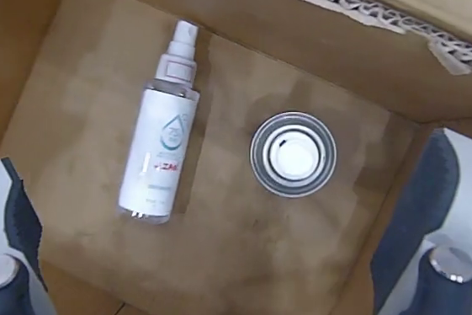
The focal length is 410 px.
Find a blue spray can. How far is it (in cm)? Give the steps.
Position in the image: (292, 157)
Edges: (250, 154), (336, 154)
Apparent size = 336 - 250 = 86 px
True size: about 6.0 cm
Distance from the camera = focal length * true size / apparent size = 410 * 6.0 / 86 = 28.6 cm
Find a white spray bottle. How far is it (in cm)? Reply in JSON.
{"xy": [161, 130], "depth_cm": 27.7}
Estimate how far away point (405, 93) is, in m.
0.24
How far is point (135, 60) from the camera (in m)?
0.32
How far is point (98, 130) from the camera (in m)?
0.32
